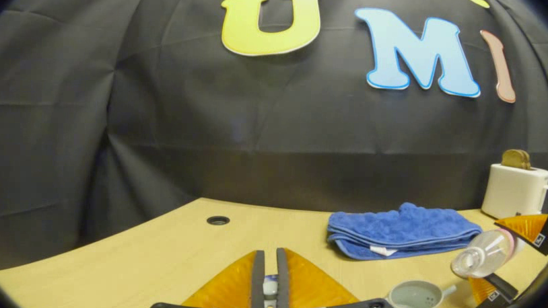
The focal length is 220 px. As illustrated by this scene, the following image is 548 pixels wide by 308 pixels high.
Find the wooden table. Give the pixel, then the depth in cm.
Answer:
[126,271], 23.3 cm

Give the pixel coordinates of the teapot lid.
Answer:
(270,288)

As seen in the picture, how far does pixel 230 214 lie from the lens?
1.880 feet

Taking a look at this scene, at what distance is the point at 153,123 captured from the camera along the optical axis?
0.673m

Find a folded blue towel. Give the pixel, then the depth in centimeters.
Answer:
[399, 231], 36.9 centimeters

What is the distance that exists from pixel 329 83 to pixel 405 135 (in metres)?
0.267

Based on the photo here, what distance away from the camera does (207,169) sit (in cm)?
67.1

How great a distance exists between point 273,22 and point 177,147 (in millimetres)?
564

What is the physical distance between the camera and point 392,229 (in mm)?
383

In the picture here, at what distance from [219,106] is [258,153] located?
202mm

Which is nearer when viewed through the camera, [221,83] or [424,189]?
[424,189]

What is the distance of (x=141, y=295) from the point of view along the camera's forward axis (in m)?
0.186

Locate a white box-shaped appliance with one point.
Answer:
(514, 187)

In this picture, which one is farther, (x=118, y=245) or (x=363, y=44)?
(x=363, y=44)

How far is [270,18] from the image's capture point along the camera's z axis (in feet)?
1.886

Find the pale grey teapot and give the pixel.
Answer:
(416, 301)

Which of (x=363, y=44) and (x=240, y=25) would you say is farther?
(x=240, y=25)

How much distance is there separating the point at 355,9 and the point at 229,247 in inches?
32.73

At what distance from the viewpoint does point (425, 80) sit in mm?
476

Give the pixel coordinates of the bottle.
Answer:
[482, 252]

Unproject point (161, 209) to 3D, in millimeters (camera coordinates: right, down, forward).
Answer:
(-424, 237, 710)

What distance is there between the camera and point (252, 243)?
40.1cm

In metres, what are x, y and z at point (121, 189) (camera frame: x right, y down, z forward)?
(-0.637, 0.167, 0.730)
